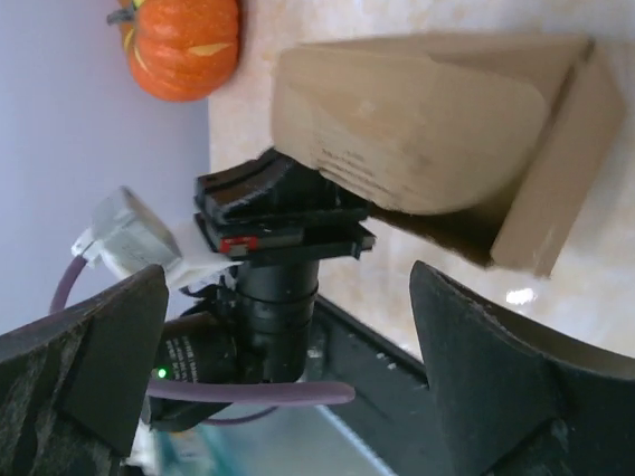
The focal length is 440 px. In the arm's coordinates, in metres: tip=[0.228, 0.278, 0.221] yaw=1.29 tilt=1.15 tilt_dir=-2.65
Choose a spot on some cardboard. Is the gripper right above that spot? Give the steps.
Cardboard: pixel (475, 137)
Where the gripper would land: (581, 218)
Error right in the picture ≈ 0.030 m (measured parallel to the ground, though from here the point appears left of the landing spot)
Error up in the picture ≈ 0.045 m
Picture right, in the arm's axes = (cos(yaw), sin(yaw)) = (cos(1.29), sin(1.29)) = (0.277, 0.961)
Picture up, in the arm's axes = (-sin(yaw), cos(yaw)) = (-0.961, 0.277)
Move = error right * picture right + error up * picture up = 0.030 * (0.277, 0.961) + 0.045 * (-0.961, 0.277) = (-0.035, 0.041) m
New position = tip + move = (0.228, 0.278) + (-0.035, 0.041) = (0.193, 0.319) m
Length of the move = sqrt((-0.035)^2 + 0.041^2) = 0.054 m
Lined up (within 0.02 m)? 0.054 >= 0.02, so no
